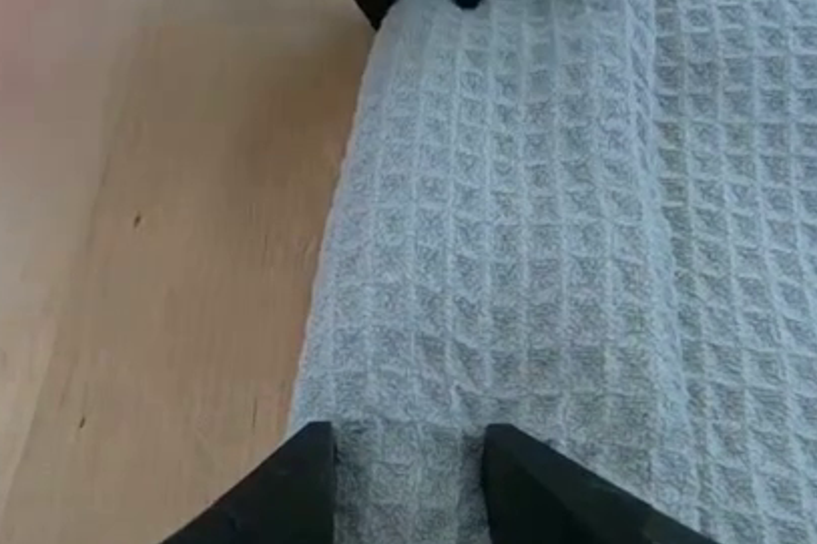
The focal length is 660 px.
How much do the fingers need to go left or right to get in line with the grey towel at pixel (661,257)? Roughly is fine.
It's 50 mm right.
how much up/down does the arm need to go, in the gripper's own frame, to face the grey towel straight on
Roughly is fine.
A correction of 29 mm up.
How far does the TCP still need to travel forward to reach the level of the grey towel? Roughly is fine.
33 mm more.
